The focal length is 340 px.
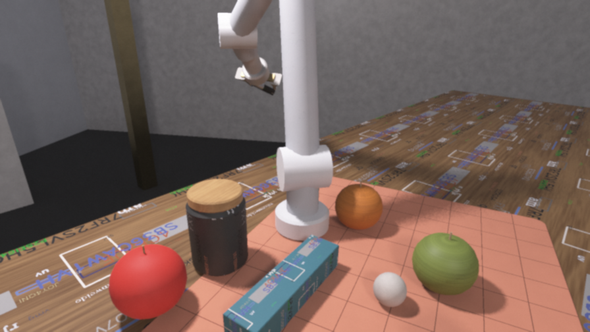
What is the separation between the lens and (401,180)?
29.85 inches

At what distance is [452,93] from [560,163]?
0.969 metres

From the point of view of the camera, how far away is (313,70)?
0.496 meters

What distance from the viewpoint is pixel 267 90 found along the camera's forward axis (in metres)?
0.925

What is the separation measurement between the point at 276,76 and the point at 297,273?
0.574 m

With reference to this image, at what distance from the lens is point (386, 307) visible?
0.414m

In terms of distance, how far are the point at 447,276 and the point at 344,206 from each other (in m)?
0.187

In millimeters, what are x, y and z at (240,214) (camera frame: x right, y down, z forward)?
(-71, 63, 440)

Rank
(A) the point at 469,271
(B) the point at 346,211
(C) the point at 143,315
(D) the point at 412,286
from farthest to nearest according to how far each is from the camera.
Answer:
(B) the point at 346,211
(D) the point at 412,286
(A) the point at 469,271
(C) the point at 143,315

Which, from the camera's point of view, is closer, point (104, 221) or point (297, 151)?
point (297, 151)

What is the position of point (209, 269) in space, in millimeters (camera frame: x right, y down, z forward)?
(-114, 137, 450)

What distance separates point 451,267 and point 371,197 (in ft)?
0.549

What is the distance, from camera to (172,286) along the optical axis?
0.373 meters

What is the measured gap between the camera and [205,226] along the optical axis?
42.3 cm

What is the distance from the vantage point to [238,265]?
0.463 meters

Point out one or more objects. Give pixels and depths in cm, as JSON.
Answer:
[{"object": "jar", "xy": [217, 226], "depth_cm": 42.4}, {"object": "ball", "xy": [390, 289], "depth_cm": 39.7}]

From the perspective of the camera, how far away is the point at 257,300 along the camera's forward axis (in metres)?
0.374

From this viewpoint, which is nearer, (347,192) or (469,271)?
(469,271)
